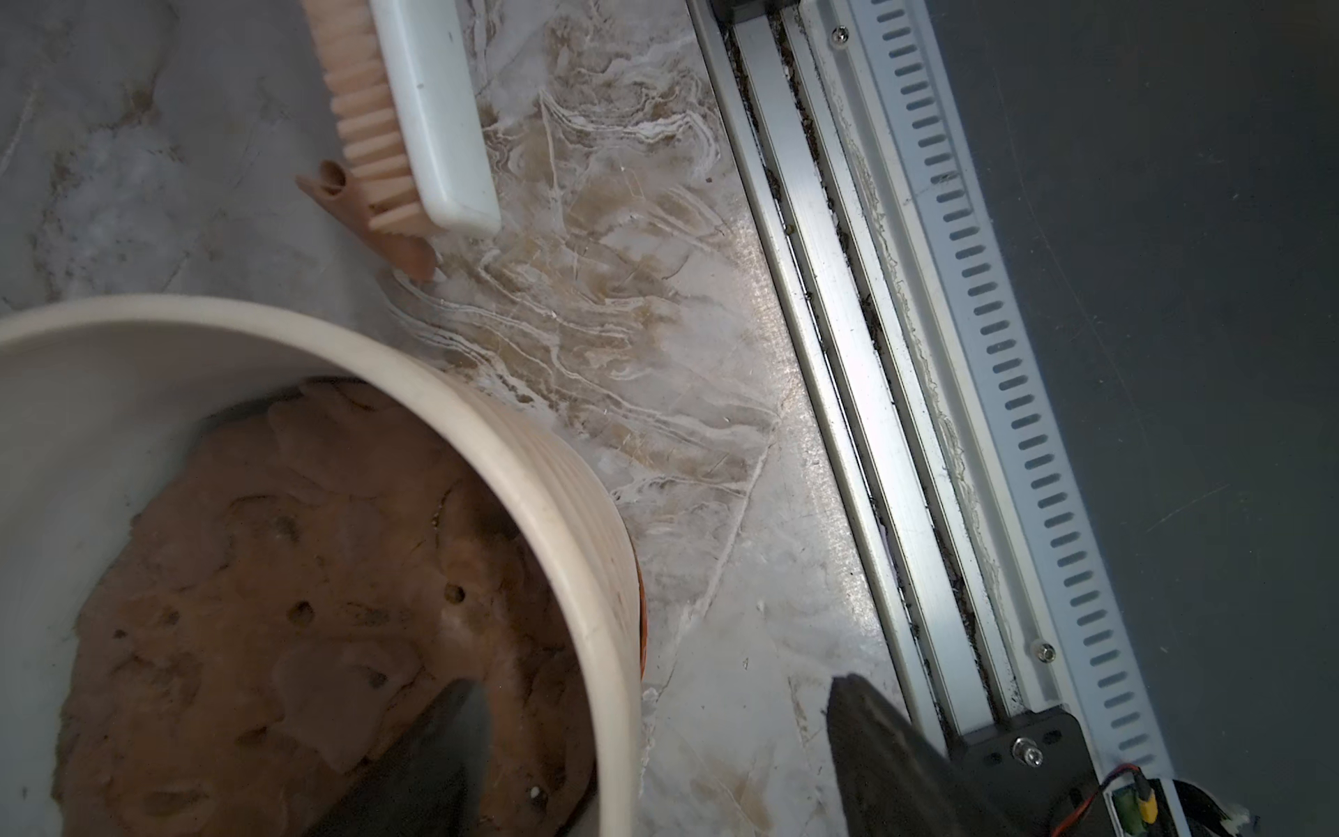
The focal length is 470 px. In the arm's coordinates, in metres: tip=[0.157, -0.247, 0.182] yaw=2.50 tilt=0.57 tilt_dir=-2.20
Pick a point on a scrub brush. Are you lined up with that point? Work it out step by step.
Scrub brush: pixel (388, 44)
Going straight down, the gripper lands at: (665, 561)
Gap right in the image ≈ -0.067 m
Gap up in the image ≈ 0.143 m
Image right, in the arm's axes = (cos(yaw), sin(yaw)) = (cos(2.50), sin(2.50)) = (-0.801, 0.598)
Image up, in the arm's axes = (-sin(yaw), cos(yaw)) = (-0.598, -0.801)
Move = gap right × image right + gap up × image up = -0.067 × (-0.801, 0.598) + 0.143 × (-0.598, -0.801) = (-0.032, -0.155) m
Goal = tip + move = (0.157, -0.247) + (-0.032, -0.155) = (0.125, -0.402) m
Length of the move = √((-0.032)² + (-0.155)²) = 0.158 m
Lined up (within 0.02 m)? 0.158 ≥ 0.02, so no
